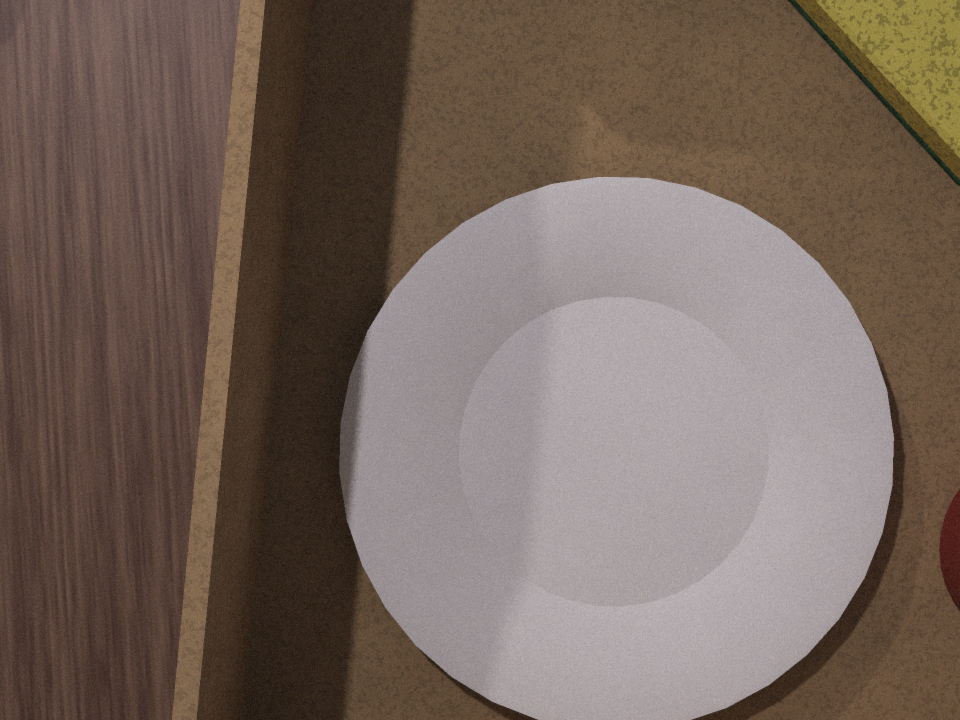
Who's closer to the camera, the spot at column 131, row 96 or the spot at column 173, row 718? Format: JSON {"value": "spot at column 173, row 718"}
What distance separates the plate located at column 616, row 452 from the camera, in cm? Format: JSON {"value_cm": 60.3}
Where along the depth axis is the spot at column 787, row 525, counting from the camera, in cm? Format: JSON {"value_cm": 59.9}
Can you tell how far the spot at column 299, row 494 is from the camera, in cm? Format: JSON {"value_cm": 60.7}
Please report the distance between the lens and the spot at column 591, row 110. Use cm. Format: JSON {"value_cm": 60.4}
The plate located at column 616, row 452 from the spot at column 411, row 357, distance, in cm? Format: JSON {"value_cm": 8.2}
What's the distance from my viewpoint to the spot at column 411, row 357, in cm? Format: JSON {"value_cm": 59.4}
